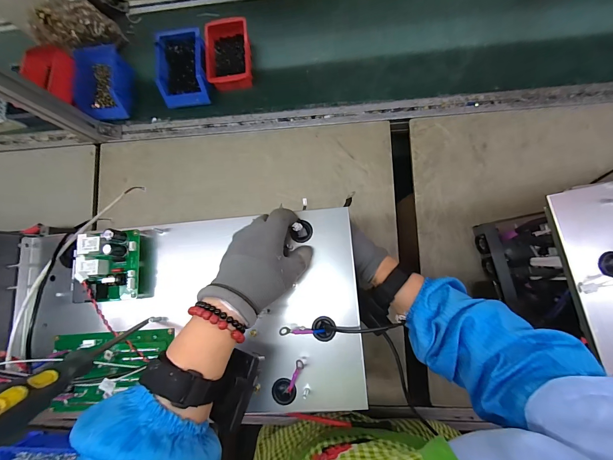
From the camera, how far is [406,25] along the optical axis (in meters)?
0.668

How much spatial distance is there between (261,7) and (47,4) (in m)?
0.474

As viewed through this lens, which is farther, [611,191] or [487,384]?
[611,191]

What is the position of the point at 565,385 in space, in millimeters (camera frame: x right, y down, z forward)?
(224, 134, 252)

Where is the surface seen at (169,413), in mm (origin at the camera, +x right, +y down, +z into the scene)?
(-106, 142, 226)

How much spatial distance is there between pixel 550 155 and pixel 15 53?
4.081 ft

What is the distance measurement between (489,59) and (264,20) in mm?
519

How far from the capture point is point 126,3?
75.4cm

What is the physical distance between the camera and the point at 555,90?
614 mm

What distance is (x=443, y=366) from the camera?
0.344m

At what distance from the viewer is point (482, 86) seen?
2.057 ft

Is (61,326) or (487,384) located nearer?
(487,384)

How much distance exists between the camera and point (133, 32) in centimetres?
75.5

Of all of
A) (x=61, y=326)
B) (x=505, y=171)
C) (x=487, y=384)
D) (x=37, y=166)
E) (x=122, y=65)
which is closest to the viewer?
(x=487, y=384)

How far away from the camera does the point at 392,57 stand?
0.673 m

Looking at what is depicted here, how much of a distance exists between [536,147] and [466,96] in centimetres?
17.8

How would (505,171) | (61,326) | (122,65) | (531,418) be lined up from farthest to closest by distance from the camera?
1. (122,65)
2. (505,171)
3. (61,326)
4. (531,418)

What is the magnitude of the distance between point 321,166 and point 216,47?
15.14 inches

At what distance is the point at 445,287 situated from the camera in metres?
0.369

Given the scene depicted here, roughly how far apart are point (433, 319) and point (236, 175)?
1.682ft

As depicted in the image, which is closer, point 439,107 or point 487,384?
point 487,384

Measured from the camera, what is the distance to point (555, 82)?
0.615 meters

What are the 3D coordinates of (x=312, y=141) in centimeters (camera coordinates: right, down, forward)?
(1.3, -20.3, 66.5)
